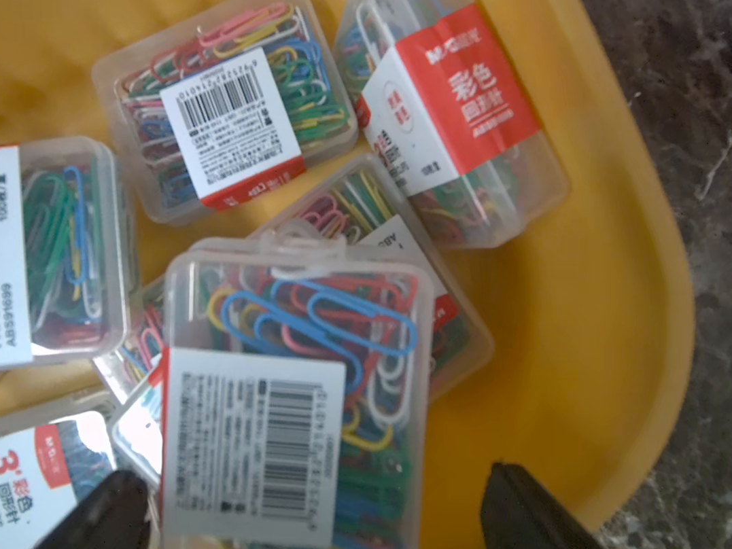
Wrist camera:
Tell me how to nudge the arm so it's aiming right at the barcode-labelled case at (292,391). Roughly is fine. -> 0 cm left and 3 cm up
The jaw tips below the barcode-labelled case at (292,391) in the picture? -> yes
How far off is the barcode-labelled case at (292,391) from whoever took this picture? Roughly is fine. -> 8 cm
